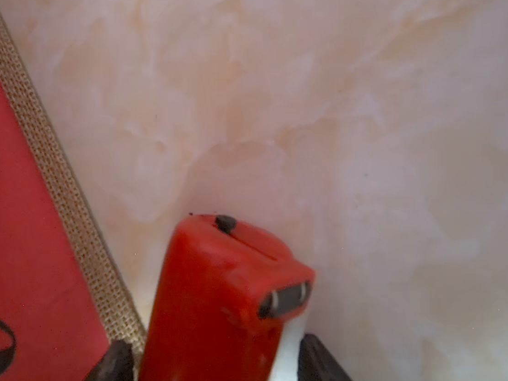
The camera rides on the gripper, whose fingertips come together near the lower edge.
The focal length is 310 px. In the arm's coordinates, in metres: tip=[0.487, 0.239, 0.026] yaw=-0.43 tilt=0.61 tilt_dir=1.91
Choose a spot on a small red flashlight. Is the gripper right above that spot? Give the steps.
Small red flashlight: at (214, 322)
Going straight down, the gripper lands at: (217, 356)
Error right in the picture ≈ 0.008 m
Error up in the picture ≈ 0.020 m
Picture right, in the arm's axes = (cos(yaw), sin(yaw)) = (cos(-0.43), sin(-0.43)) = (0.909, -0.417)
Picture up, in the arm's axes = (-sin(yaw), cos(yaw)) = (0.417, 0.909)
Move = error right × picture right + error up × picture up = 0.008 × (0.909, -0.417) + 0.020 × (0.417, 0.909) = (0.016, 0.015) m
Goal = tip + move = (0.487, 0.239) + (0.016, 0.015) = (0.503, 0.254) m
Distance to move = √(0.016² + 0.015²) = 0.022 m
Lined up (within 0.02 m)? 0.022 ≥ 0.02, so no
